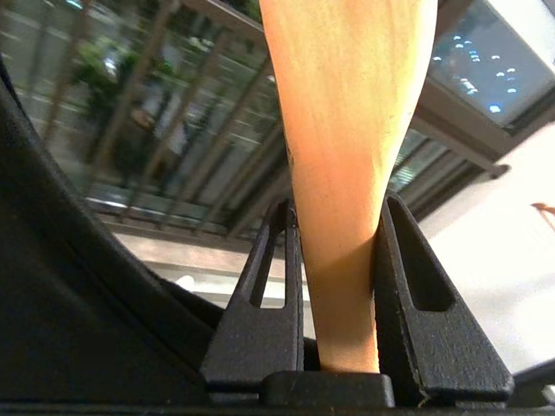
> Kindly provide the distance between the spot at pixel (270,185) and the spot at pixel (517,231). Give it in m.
1.00
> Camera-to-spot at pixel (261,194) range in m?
1.34
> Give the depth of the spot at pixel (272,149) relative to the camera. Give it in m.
1.20
